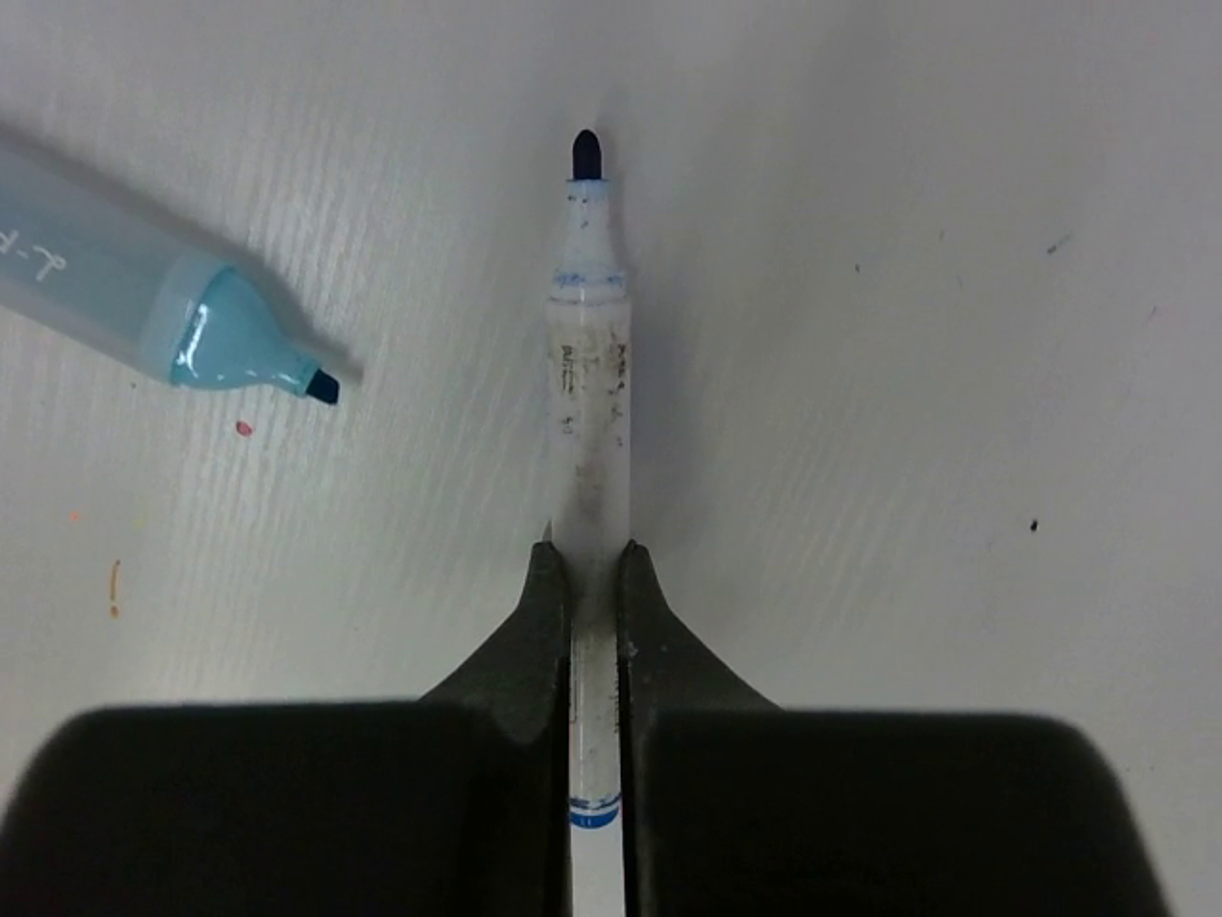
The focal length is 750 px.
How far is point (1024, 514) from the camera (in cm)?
15.8
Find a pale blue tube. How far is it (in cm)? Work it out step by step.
Location: (100, 276)
Edges: (123, 361), (186, 241)
Apparent size = √((186 − 123)² + (361 − 241)²) = 136 px
Real size ≈ 2.3 cm
Distance from the camera = focal length × real size ÷ apparent size = 750 × 2.3 ÷ 136 = 12.7 cm
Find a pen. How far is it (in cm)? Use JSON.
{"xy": [587, 304], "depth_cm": 12.1}
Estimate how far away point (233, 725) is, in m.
0.034
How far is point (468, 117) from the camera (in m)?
0.126
